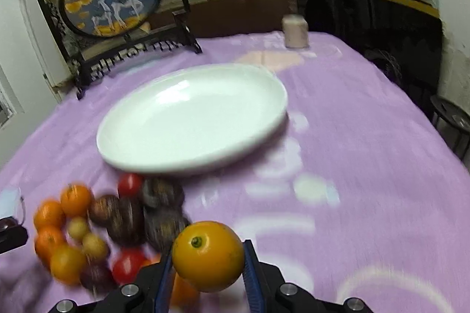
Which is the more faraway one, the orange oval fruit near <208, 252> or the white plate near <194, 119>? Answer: I'd go with the white plate.
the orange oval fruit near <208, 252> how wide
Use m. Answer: About 0.034 meters.
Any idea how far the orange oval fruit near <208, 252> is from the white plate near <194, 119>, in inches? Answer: That's roughly 9.3 inches.
